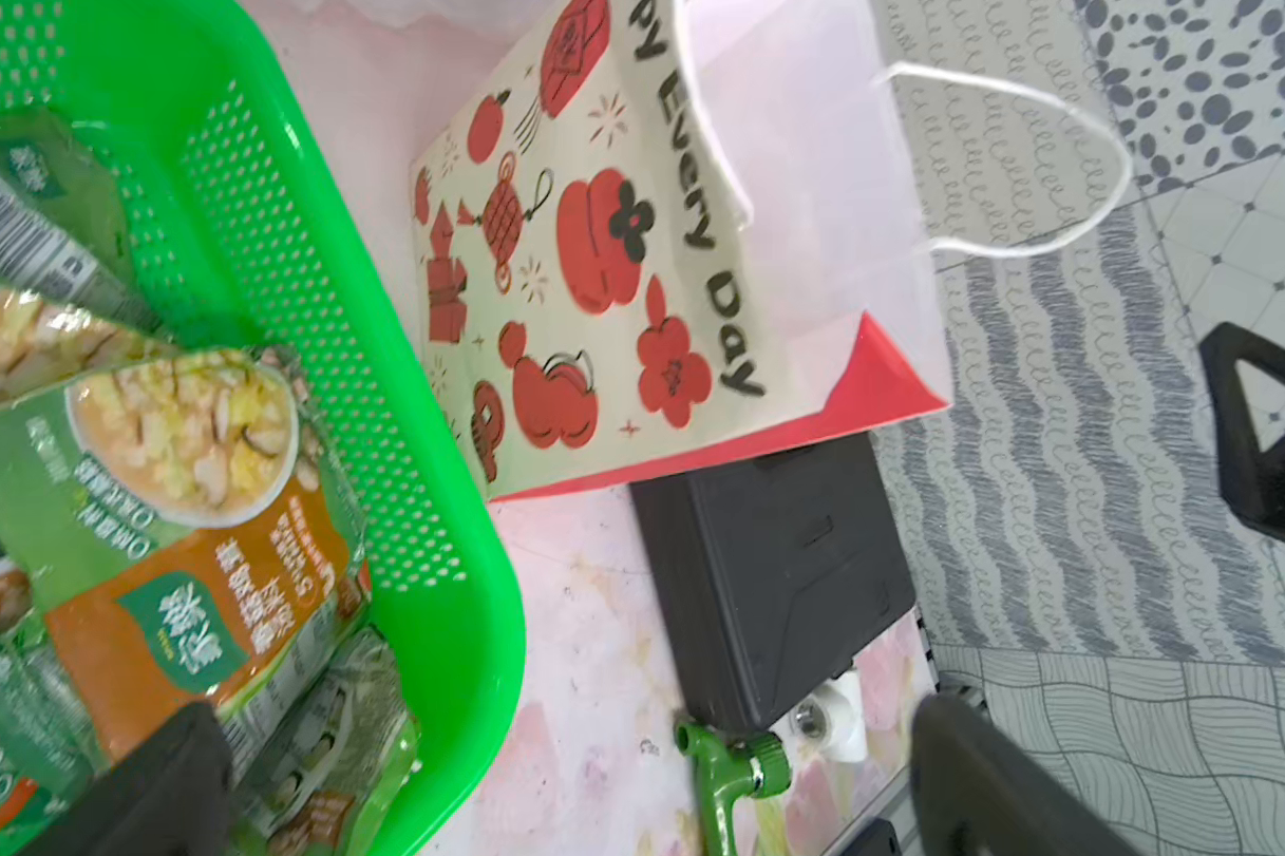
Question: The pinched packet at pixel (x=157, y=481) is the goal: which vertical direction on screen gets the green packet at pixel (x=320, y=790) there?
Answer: up

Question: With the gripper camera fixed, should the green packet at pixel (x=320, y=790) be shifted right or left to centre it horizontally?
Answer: right

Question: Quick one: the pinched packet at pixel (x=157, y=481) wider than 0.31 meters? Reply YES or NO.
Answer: NO

